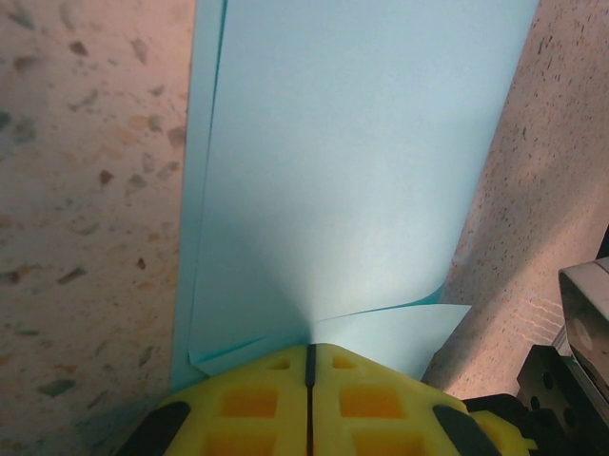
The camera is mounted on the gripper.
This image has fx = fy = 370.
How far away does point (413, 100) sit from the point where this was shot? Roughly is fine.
Estimated at 9 cm.
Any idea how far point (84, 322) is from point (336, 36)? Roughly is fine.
roughly 6 cm
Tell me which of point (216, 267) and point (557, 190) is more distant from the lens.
The more distant is point (557, 190).
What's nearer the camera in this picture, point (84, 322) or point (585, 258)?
Point (84, 322), it seems.
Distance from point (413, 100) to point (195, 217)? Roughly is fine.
I'd say 6 cm.
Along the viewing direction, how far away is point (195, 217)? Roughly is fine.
It's about 6 cm away.
